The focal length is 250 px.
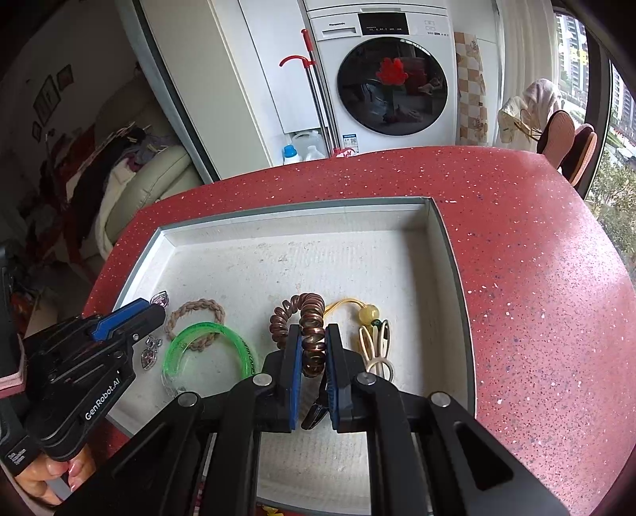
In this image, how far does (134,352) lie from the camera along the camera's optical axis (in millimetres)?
187

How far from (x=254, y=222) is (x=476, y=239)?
20.6 centimetres

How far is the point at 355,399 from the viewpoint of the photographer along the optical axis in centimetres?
6.8

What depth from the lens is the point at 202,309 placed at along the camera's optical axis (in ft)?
0.65

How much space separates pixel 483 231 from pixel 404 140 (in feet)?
3.45

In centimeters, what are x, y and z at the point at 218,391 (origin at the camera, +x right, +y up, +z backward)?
(-6.6, -8.6, -15.1)

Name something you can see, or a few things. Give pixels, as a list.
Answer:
- brown coil hair tie (306,318)
- green bangle (207,345)

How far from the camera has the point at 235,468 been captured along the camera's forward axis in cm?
3.9

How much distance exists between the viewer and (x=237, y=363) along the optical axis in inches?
6.32

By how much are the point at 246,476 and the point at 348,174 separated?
298 millimetres

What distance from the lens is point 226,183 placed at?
0.34 metres

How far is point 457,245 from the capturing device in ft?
0.60

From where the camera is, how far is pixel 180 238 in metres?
0.26

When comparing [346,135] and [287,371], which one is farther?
[346,135]

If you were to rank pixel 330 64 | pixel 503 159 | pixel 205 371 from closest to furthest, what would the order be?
pixel 205 371 < pixel 503 159 < pixel 330 64

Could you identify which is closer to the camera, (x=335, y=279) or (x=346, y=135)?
(x=335, y=279)

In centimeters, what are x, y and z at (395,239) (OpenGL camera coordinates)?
(7.1, 2.7, -19.9)

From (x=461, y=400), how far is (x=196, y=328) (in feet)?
0.58
